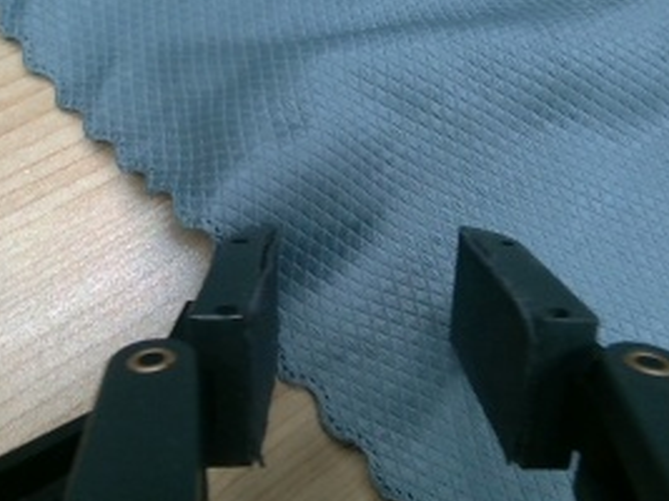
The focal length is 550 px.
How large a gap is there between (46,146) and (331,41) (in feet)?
0.228

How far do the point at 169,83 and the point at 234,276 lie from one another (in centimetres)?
5.7

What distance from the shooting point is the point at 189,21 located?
4.96 inches

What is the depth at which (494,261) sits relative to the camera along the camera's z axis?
0.272 feet

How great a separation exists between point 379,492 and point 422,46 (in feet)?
0.298

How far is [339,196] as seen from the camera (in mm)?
102

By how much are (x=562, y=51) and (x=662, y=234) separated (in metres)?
0.049

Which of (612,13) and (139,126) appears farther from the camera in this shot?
(612,13)

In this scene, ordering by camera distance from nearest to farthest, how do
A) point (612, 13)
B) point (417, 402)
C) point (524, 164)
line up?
point (417, 402), point (524, 164), point (612, 13)

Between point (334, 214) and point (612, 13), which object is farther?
point (612, 13)

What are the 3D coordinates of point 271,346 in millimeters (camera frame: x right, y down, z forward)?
(-10, 15, 86)

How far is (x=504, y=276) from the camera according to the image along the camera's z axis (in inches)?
3.10

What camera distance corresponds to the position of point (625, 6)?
147 mm

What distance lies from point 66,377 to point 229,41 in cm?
8.0

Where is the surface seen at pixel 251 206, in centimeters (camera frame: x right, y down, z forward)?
(-1.5, -0.8, 10.0)

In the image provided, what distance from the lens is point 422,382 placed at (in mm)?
94

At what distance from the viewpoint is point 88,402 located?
0.103 meters

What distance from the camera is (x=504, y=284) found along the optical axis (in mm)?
77

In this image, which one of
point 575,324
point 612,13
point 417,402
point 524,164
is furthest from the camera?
point 612,13

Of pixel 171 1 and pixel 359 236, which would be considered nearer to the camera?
pixel 359 236

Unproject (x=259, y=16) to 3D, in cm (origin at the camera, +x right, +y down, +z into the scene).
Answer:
(-1.8, -5.6, 12.8)

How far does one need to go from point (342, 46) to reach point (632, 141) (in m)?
0.074

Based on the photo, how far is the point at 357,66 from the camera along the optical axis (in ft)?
0.371
